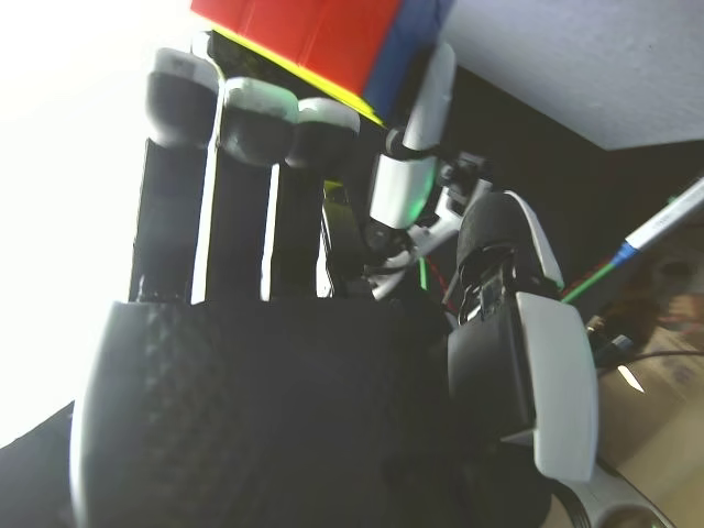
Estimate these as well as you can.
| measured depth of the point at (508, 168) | 71.1cm |
